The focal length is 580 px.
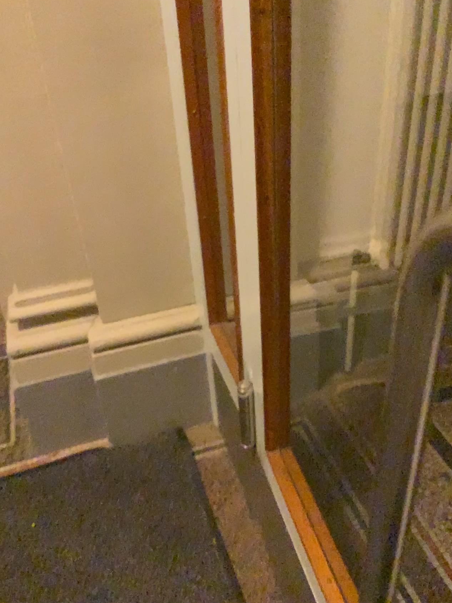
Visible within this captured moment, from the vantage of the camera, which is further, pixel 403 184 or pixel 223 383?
pixel 403 184

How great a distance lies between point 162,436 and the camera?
1.79m

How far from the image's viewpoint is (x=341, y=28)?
1485mm

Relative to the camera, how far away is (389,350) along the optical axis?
1.60 metres

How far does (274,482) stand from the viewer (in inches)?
46.0

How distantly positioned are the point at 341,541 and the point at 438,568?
32 cm

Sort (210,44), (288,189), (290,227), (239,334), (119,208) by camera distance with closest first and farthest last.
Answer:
(288,189) → (210,44) → (239,334) → (119,208) → (290,227)

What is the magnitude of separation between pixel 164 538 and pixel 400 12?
1.48 m

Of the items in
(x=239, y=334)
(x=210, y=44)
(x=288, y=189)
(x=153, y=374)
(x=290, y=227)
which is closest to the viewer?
(x=288, y=189)

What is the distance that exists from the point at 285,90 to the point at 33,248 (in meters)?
0.93

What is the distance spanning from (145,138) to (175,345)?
0.59 m

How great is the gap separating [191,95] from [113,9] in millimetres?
230

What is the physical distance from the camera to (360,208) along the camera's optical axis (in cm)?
178

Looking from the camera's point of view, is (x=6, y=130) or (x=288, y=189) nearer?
(x=288, y=189)

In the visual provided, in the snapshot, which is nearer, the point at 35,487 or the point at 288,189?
the point at 288,189

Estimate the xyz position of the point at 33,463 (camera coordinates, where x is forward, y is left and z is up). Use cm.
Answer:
(174, 58, -49)

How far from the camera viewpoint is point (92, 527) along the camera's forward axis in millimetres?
1543

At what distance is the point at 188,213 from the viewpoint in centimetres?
144

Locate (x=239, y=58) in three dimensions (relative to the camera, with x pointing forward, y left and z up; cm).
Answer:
(84, -2, 35)

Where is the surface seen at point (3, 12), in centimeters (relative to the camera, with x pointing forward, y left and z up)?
(121, 46, 60)

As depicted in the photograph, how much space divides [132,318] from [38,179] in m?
0.45

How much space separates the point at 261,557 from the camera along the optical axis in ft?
4.75

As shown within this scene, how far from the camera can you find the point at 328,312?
1.89 metres
